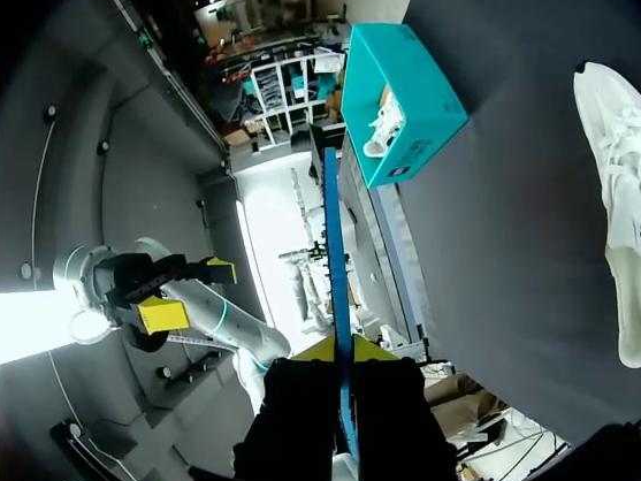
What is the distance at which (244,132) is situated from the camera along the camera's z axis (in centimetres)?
437.6

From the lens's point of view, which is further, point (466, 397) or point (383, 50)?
point (466, 397)

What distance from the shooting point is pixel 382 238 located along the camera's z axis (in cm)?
125.9

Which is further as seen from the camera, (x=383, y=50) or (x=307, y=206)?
(x=307, y=206)

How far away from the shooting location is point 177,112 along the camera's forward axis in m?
2.903

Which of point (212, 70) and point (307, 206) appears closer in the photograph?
point (212, 70)

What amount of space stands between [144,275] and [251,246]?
15.945 feet

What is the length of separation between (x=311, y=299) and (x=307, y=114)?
12.465 ft

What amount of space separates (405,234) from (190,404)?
109.98 inches

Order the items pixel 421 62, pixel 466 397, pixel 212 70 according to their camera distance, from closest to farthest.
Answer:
pixel 421 62
pixel 466 397
pixel 212 70

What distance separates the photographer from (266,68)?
2.607m

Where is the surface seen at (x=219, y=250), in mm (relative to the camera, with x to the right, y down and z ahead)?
(-2193, 199, 4907)

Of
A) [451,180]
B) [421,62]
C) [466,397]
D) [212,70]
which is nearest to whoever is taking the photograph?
[421,62]

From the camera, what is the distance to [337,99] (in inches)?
128.15

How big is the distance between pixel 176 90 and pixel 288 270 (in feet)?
11.031

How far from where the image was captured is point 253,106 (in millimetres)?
3325

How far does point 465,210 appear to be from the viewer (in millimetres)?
454

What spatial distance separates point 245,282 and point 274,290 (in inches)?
25.05

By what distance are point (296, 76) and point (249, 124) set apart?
149.4cm

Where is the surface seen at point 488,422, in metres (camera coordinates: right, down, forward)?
(1.238, 1.409, 1.106)

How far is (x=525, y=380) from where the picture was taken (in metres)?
0.301

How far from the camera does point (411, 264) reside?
2.937 feet

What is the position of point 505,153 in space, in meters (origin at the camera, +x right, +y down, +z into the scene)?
(0.292, -0.144, 0.286)
